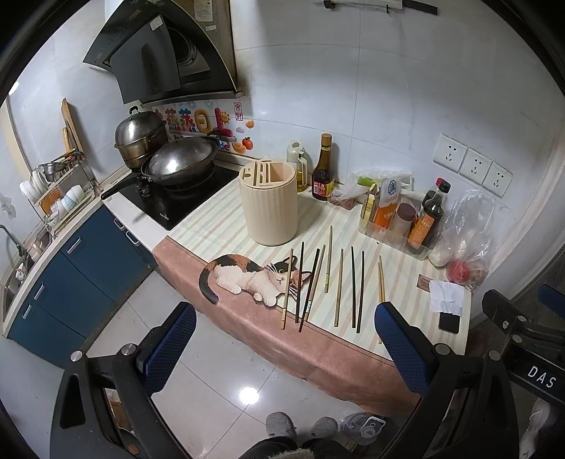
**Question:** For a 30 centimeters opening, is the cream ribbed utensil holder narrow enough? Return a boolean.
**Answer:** true

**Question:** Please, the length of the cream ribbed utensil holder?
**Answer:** 24.3 centimeters

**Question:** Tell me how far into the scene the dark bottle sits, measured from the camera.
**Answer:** 68.1 centimeters

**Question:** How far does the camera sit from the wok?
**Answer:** 71.0 centimeters

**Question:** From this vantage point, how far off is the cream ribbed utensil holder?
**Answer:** 50.9 centimeters

